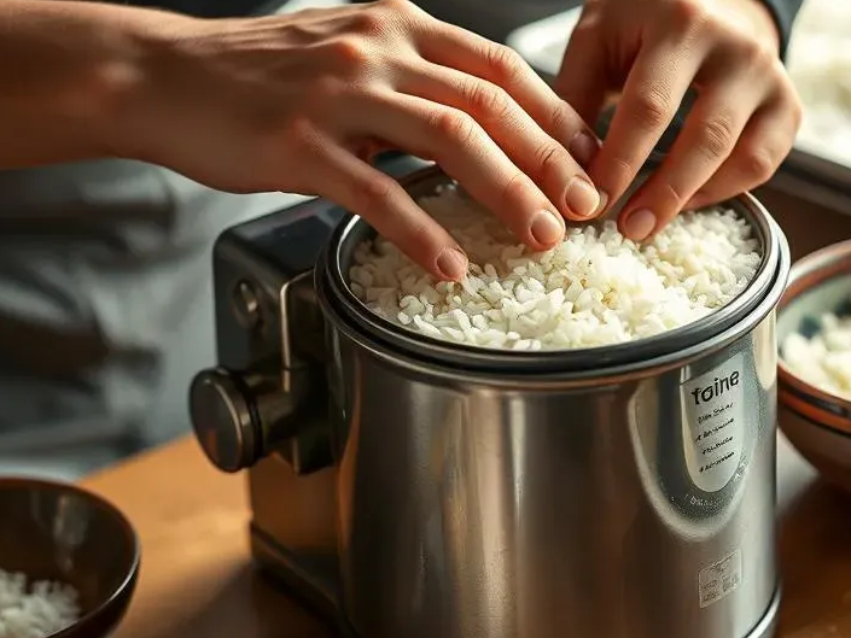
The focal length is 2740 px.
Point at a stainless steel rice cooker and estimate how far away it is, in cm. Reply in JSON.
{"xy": [502, 486], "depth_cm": 94.7}
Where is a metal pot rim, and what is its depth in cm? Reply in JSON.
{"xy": [552, 360], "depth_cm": 92.3}
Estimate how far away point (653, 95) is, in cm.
103.3
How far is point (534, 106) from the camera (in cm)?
102.8
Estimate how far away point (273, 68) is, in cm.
99.7
